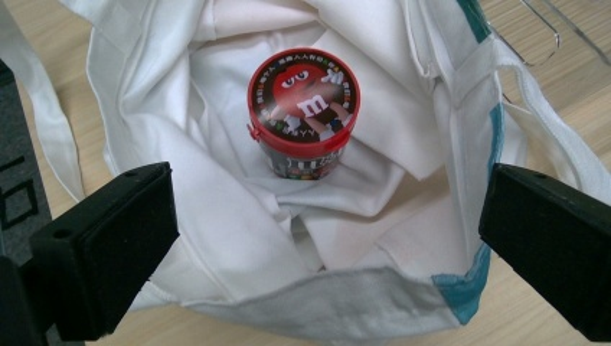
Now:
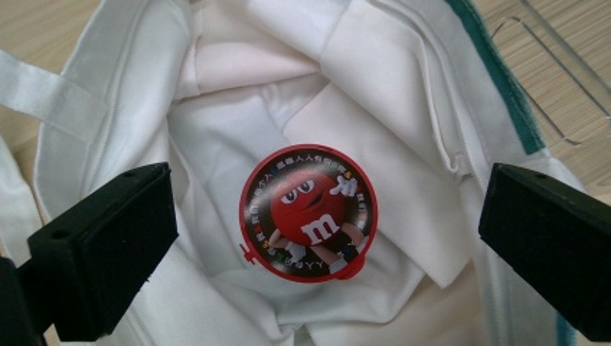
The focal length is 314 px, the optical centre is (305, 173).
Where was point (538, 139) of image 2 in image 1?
[486, 29]
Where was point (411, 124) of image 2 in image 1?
[394, 54]
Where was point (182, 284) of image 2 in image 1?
[198, 164]
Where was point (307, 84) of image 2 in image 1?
[308, 35]
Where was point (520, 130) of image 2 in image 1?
[474, 27]
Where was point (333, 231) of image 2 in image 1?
[323, 108]
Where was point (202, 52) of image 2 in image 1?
[219, 1]
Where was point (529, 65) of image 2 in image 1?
[502, 19]
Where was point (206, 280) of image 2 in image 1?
[218, 163]
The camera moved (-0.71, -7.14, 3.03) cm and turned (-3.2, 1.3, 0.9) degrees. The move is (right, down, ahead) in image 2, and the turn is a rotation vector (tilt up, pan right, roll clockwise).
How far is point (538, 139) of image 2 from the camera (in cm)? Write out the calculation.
Same point in image 1: (486, 29)
Lens distortion: small
Corrected for the turn = (486, 29) rotated by (3.2, -1.3, -0.9) degrees = (479, 6)
Parallax in y = 6 − 139 = -133 px
Pixels from centre = 6 − 173 = -167 px
Depth = (focal length × move down − pixels from centre × move ahead) ÷ parallax = (314 × (-7.14) − (-167) × 3.03) ÷ (-133) = (-2241.96 − (-506.01)) ÷ (-133) = -1735.95 ÷ (-133) = 13.1 cm
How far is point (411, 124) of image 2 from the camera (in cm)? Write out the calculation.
Same point in image 1: (394, 54)
Lens distortion: small
Corrected for the turn = (394, 54) rotated by (3.2, -1.3, -0.9) degrees = (386, 33)
Parallax in y = 33 − 124 = -91 px
Pixels from centre = 33 − 173 = -140 px
Depth = (focal length × move down − pixels from centre × move ahead) ÷ parallax = (314 × (-7.14) − (-140) × 3.03) ÷ (-91) = (-2241.96 − (-424.2)) ÷ (-91) = -1817.76 ÷ (-91) = 20.0 cm
